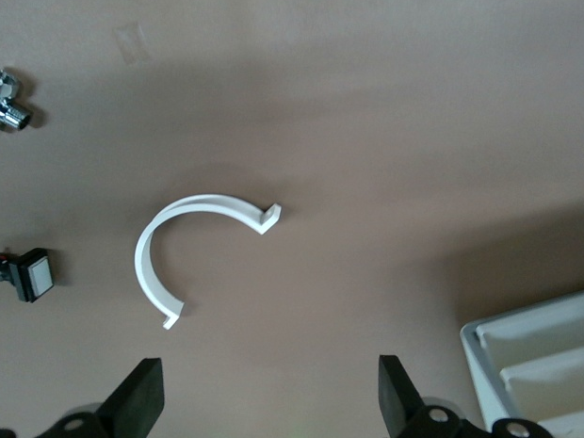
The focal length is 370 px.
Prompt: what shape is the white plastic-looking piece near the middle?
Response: an open curved arc

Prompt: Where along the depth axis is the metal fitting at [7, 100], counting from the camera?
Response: 31.7 centimeters

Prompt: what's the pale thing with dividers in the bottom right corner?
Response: It looks like a bin or tray with separate compartments, only partly in view.

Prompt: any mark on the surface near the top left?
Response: Yes, there's a faint rectangular patch that looks like a bit of clear tape or residue.

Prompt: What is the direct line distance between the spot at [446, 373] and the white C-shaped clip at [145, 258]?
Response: 41.7 centimeters

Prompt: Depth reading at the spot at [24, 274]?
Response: 37.5 centimeters

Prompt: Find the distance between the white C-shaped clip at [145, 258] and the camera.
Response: 39.3 centimeters

